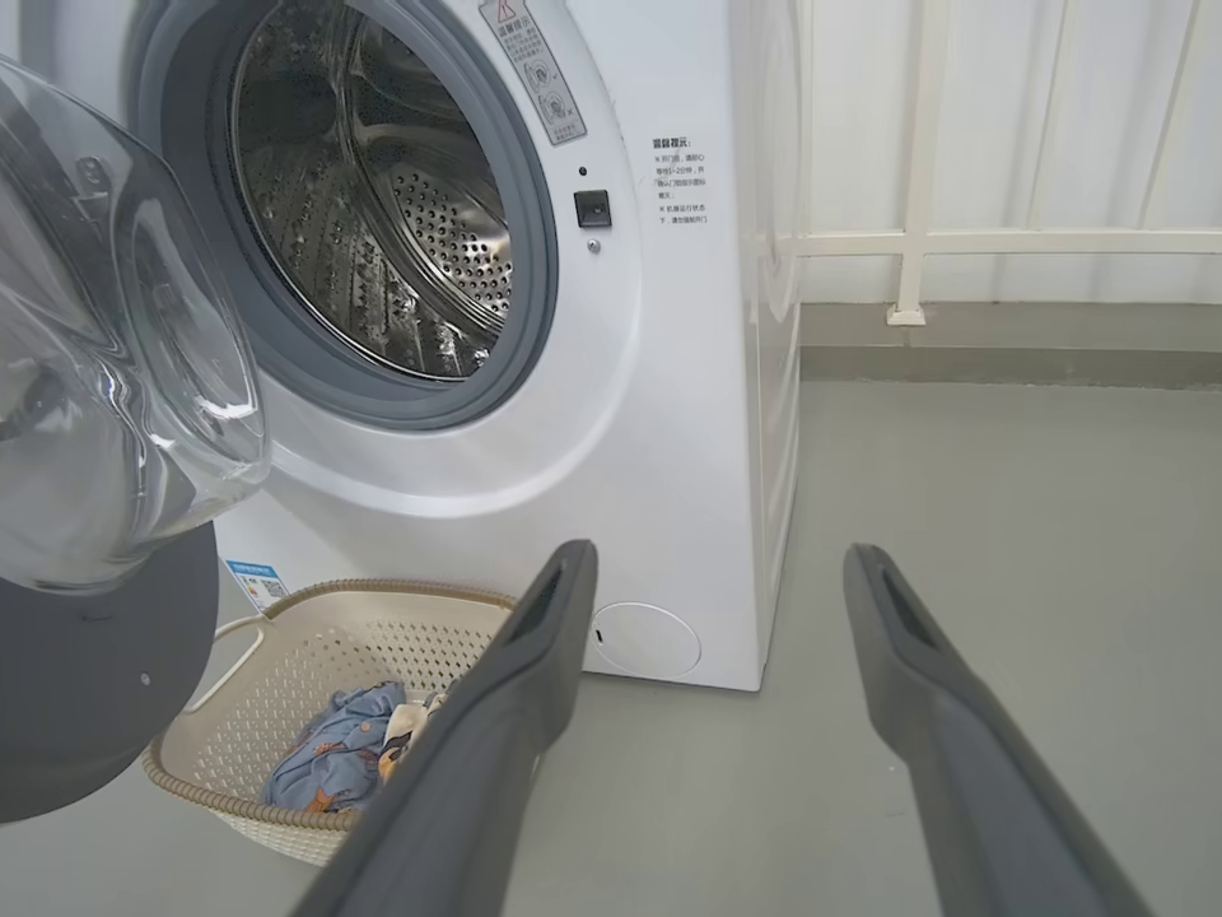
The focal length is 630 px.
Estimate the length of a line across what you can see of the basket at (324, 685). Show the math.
True span ≈ 22.6 cm
Edge pixels: (224, 820), (403, 581)
Span in the image = √((403 - 224)² + (820 - 581)²) = 299 px
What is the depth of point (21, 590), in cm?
24.4
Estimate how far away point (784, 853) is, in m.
0.48
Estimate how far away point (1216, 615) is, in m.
0.64
